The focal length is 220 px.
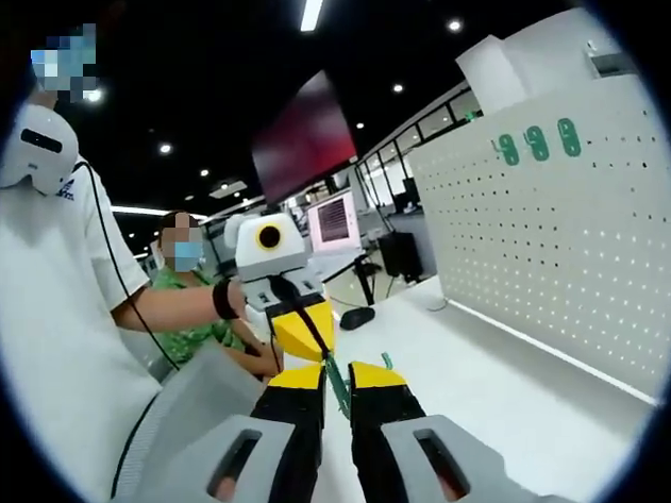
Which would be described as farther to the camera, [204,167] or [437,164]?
[204,167]

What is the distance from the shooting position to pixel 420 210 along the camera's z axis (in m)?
2.49

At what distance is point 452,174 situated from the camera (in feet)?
1.17

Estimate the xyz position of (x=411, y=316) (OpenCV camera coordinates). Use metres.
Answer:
(0.185, 0.158, 0.513)

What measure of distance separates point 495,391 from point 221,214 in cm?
613.7

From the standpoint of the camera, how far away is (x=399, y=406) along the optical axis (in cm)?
6.2

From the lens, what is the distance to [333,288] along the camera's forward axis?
10.888 feet

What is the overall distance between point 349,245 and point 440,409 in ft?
2.24

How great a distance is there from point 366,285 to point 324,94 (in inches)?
31.59

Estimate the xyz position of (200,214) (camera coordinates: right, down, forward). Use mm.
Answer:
(-3544, -1005, 5105)

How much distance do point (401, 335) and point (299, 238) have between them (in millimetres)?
343

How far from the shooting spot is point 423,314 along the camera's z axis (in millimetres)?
502

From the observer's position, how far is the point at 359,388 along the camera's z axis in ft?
0.25

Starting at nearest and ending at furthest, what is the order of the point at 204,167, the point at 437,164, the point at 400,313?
1. the point at 437,164
2. the point at 400,313
3. the point at 204,167

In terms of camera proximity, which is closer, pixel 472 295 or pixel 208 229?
pixel 472 295

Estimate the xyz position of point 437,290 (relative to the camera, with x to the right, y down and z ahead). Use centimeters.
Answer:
(28.9, 11.0, 58.4)

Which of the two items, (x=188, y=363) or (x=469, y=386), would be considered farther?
(x=188, y=363)

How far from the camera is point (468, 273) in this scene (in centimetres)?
40.5

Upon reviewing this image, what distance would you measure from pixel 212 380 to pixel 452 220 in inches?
20.71

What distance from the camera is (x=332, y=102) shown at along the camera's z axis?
0.59 m

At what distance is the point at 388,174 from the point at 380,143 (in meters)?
0.90

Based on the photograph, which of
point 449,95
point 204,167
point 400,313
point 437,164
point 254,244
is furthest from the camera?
point 204,167

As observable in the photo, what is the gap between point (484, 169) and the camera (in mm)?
278
